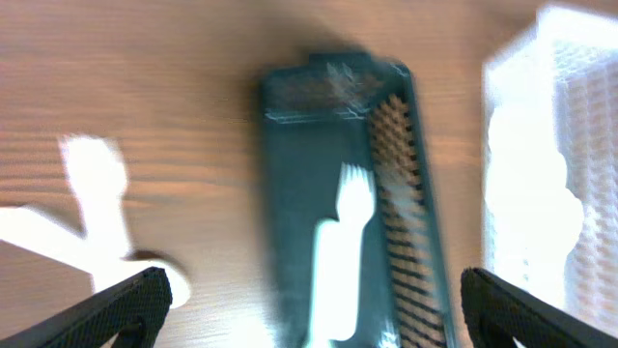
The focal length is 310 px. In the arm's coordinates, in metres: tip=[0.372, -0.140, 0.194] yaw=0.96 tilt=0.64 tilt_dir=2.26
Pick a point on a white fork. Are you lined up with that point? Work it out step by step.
White fork: at (338, 246)
Spot straight below the gripper: (267, 244)
Offset right in the image ~ 0.067 m
Offset up in the image ~ -0.003 m
Image right, in the arm's axes = (cos(yaw), sin(yaw)) = (cos(0.96), sin(0.96)) = (0.574, 0.819)
Image up, in the arm's axes = (-sin(yaw), cos(yaw)) = (-0.819, 0.574)
Move = offset right * image right + offset up * image up = 0.067 * (0.574, 0.819) + (-0.003) * (-0.819, 0.574) = (0.041, 0.053) m
Target = tip + move = (0.372, -0.140) + (0.041, 0.053) = (0.413, -0.087) m
Distance to move = sqrt(0.041**2 + 0.053**2) = 0.067 m
Lined up (within 0.02 m)? 0.067 >= 0.02, so no
